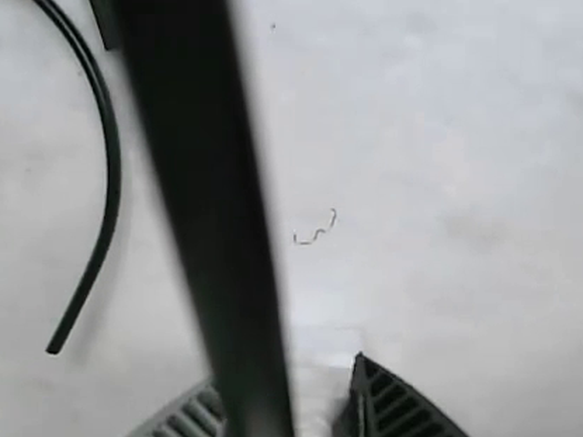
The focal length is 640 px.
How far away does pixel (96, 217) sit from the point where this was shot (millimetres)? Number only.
153

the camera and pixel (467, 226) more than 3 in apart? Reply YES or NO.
YES.

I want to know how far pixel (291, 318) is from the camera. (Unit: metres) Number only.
0.159

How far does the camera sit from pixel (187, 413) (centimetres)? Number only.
10.7

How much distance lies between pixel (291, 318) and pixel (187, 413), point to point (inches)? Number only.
2.2

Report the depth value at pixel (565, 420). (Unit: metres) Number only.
0.164

